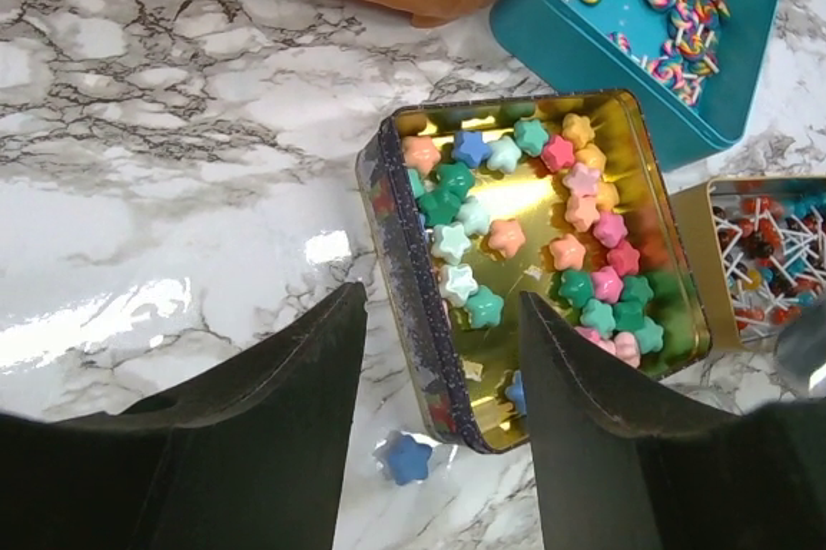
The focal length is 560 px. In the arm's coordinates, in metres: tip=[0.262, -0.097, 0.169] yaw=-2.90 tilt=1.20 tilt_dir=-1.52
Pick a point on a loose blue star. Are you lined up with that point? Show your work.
Loose blue star: at (410, 457)
Going straight down, the gripper lands at: (317, 347)
Gap right in the picture ≈ 0.047 m
Gap up in the picture ≈ -0.054 m
Picture right, in the arm's axes = (cos(yaw), sin(yaw)) = (cos(-2.90), sin(-2.90)) = (-0.971, -0.239)
Picture up, in the arm's axes = (-sin(yaw), cos(yaw)) = (0.239, -0.971)
Move = gap right × picture right + gap up × picture up = 0.047 × (-0.971, -0.239) + (-0.054) × (0.239, -0.971) = (-0.059, 0.041) m
Goal = tip + move = (0.262, -0.097) + (-0.059, 0.041) = (0.203, -0.056) m
Length of the move = √((-0.059)² + 0.041²) = 0.072 m
Lined up (within 0.02 m)? 0.072 ≥ 0.02, so no
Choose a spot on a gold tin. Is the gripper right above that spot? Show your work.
Gold tin: at (408, 298)
Going straight down, the gripper lands at: (317, 347)
Gap right in the picture ≈ 0.038 m
Gap up in the picture ≈ 0.023 m
Picture right, in the arm's axes = (cos(yaw), sin(yaw)) = (cos(-2.90), sin(-2.90)) = (-0.971, -0.239)
Picture up, in the arm's axes = (-sin(yaw), cos(yaw)) = (0.239, -0.971)
Move = gap right × picture right + gap up × picture up = 0.038 × (-0.971, -0.239) + 0.023 × (0.239, -0.971) = (-0.031, -0.031) m
Goal = tip + move = (0.262, -0.097) + (-0.031, -0.031) = (0.231, -0.128) m
Length of the move = √((-0.031)² + (-0.031)²) = 0.044 m
Lined up (within 0.02 m)? 0.044 ≥ 0.02, so no
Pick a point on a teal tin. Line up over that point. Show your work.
Teal tin: at (580, 47)
Going straight down, the gripper lands at: (317, 347)
Gap right in the picture ≈ 0.140 m
Gap up in the picture ≈ 0.184 m
Picture right, in the arm's axes = (cos(yaw), sin(yaw)) = (cos(-2.90), sin(-2.90)) = (-0.971, -0.239)
Picture up, in the arm's axes = (-sin(yaw), cos(yaw)) = (0.239, -0.971)
Move = gap right × picture right + gap up × picture up = 0.140 × (-0.971, -0.239) + 0.184 × (0.239, -0.971) = (-0.092, -0.212) m
Goal = tip + move = (0.262, -0.097) + (-0.092, -0.212) = (0.170, -0.309) m
Length of the move = √((-0.092)² + (-0.212)²) = 0.231 m
Already lined up (within 0.02 m)? 0.231 ≥ 0.02, so no
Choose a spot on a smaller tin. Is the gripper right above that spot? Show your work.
Smaller tin: at (695, 262)
Going straight down, the gripper lands at: (317, 347)
Gap right in the picture ≈ 0.239 m
Gap up in the picture ≈ 0.060 m
Picture right, in the arm's axes = (cos(yaw), sin(yaw)) = (cos(-2.90), sin(-2.90)) = (-0.971, -0.239)
Picture up, in the arm's axes = (-sin(yaw), cos(yaw)) = (0.239, -0.971)
Move = gap right × picture right + gap up × picture up = 0.239 × (-0.971, -0.239) + 0.060 × (0.239, -0.971) = (-0.218, -0.115) m
Goal = tip + move = (0.262, -0.097) + (-0.218, -0.115) = (0.044, -0.212) m
Length of the move = √((-0.218)² + (-0.115)²) = 0.246 m
Lined up (within 0.02 m)? 0.246 ≥ 0.02, so no
